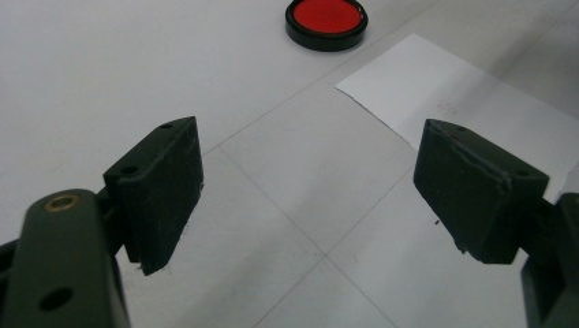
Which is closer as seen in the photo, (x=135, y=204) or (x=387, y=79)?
(x=135, y=204)

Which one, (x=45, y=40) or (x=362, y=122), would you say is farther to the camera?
(x=45, y=40)

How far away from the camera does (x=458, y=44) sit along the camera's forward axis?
0.808ft

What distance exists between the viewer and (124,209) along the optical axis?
7.1cm

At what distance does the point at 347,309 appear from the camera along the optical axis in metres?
0.13

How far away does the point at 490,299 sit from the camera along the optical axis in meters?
0.14

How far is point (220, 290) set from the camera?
13.6 cm

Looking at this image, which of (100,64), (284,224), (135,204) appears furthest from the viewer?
(100,64)

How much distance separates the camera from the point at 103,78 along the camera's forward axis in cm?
21.0

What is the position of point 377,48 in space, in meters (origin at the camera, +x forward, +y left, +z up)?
(0.240, -0.073, 0.094)

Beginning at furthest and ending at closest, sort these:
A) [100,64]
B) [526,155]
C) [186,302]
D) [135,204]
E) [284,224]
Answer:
[100,64], [526,155], [284,224], [186,302], [135,204]

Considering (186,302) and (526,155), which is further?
(526,155)

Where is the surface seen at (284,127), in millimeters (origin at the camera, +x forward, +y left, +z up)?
(192, 2, 23)

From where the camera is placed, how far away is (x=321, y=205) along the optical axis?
162 millimetres

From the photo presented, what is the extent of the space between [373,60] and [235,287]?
19.1 centimetres

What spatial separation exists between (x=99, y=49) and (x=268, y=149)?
0.536 ft

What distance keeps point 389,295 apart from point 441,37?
22.1 centimetres

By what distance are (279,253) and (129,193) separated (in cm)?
9.2

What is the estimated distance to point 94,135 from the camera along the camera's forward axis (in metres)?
0.18

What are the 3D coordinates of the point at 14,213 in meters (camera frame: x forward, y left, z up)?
(0.152, 0.142, -0.026)

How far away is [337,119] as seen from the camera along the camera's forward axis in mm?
197

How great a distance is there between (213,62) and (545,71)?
25.9cm

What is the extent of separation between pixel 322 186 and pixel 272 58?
0.12 meters
